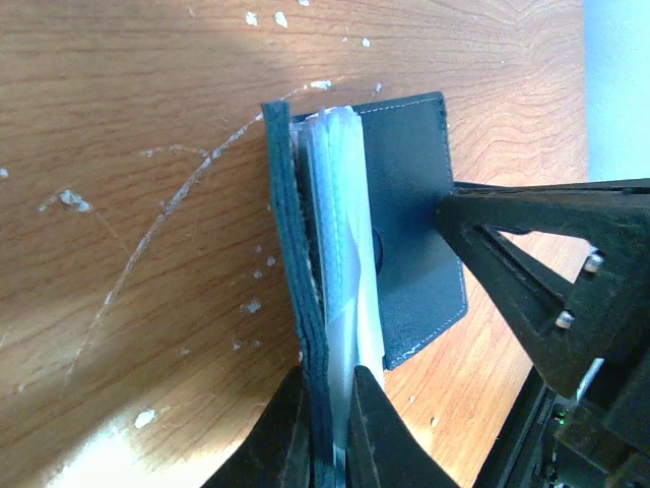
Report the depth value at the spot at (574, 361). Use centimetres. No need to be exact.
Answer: 12 centimetres
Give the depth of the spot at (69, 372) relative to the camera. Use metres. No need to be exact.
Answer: 0.09 metres
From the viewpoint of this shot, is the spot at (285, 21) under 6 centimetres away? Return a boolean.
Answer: False
